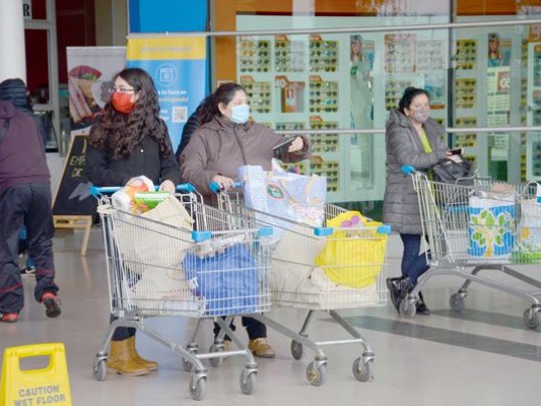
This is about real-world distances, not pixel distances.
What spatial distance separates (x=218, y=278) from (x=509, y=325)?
3036 mm

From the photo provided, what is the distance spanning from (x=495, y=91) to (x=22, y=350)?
28.2 feet

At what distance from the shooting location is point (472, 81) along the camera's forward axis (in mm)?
13078

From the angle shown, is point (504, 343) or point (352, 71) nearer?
point (504, 343)

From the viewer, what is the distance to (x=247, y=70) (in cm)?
1345

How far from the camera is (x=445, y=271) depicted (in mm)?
9067

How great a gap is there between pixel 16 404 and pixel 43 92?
1277 centimetres

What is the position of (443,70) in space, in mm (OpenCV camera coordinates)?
(1779, -1366, 13108)

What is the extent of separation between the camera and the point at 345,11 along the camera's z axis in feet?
43.8

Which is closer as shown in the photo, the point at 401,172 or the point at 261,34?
the point at 401,172

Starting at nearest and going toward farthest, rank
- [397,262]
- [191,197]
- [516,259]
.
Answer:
[191,197] < [516,259] < [397,262]

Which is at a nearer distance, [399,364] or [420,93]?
[399,364]

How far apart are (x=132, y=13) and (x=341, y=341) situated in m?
7.27

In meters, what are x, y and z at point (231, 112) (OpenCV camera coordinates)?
(-0.23, -0.55, 7.70)

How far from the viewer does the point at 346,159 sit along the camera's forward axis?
1338cm

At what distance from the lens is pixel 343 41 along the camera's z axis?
13323 mm

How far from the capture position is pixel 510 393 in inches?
265

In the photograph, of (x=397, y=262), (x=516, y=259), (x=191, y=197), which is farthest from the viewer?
(x=397, y=262)

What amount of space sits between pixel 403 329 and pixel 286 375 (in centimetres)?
169

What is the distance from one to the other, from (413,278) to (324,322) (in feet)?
2.70

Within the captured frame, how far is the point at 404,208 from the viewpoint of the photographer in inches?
371

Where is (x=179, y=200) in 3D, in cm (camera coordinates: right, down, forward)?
(-55, -2, 760)

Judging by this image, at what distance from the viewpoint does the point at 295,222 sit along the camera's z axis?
6.85 m
